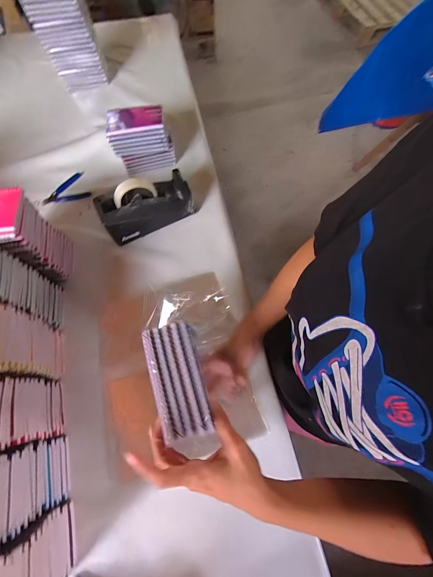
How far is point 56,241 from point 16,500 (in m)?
0.427

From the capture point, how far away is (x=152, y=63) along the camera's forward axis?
804mm

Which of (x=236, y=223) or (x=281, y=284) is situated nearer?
(x=281, y=284)

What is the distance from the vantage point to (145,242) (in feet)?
1.899

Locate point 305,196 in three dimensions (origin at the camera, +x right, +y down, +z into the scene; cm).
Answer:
(55.8, -57.6, 156.2)

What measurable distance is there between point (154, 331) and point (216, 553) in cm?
39.6

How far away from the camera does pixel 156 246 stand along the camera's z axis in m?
0.578

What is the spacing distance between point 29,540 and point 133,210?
0.514 metres

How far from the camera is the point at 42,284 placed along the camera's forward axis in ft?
1.559

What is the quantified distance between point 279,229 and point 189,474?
1444 mm

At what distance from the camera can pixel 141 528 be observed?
1.290 ft

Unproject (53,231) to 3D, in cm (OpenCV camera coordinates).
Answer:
(-33.8, -11.8, 51.7)

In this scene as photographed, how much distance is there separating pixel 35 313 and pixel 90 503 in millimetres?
331

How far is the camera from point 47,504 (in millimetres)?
363

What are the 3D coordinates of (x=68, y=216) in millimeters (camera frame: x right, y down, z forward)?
(-361, -175, 609)

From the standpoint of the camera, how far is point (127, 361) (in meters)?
0.480

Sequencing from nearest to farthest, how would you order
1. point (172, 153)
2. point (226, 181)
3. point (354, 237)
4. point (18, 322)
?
point (354, 237) < point (18, 322) < point (172, 153) < point (226, 181)

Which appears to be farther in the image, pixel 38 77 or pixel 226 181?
pixel 226 181

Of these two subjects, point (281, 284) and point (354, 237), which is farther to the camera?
point (281, 284)

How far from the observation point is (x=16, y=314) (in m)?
0.385

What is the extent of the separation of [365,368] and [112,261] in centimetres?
52.1

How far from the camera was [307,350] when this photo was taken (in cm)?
28.8

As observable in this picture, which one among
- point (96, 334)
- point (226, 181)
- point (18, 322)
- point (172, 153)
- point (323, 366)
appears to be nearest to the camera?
point (323, 366)
